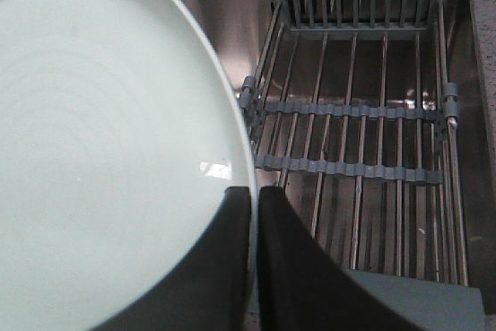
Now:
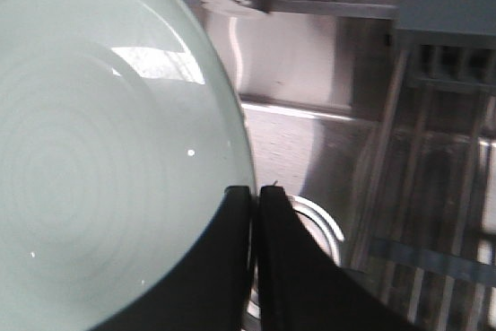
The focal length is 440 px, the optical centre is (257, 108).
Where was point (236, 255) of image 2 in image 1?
on the gripper
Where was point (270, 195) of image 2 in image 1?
on the gripper
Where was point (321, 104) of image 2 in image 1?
[238, 84]
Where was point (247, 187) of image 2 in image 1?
on the gripper
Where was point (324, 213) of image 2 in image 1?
hidden
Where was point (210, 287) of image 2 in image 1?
on the gripper
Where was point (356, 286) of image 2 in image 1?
on the gripper
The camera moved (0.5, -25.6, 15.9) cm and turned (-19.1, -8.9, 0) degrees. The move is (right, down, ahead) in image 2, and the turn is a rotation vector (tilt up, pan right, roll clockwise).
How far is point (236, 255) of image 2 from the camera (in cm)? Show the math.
In image 1: it moves with the camera, so can't triangulate
Depth ≈ 8.1 cm
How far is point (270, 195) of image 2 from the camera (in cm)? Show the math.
In image 1: it moves with the camera, so can't triangulate
Depth ≈ 10.8 cm
